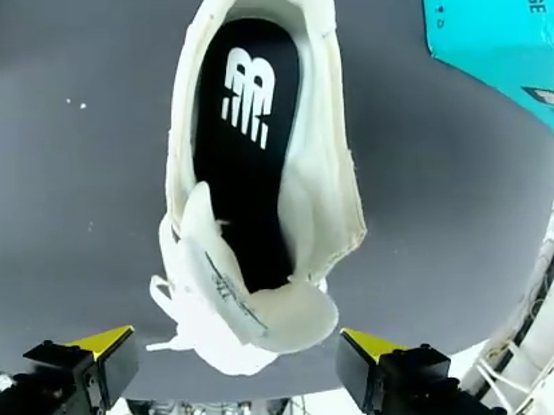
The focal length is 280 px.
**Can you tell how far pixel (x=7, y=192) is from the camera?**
0.166 meters

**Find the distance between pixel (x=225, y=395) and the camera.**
0.289 meters

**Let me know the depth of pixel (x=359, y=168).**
0.228 meters

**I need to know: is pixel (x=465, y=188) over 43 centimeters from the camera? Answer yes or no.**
no

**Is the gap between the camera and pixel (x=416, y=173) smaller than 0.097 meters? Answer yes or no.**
no

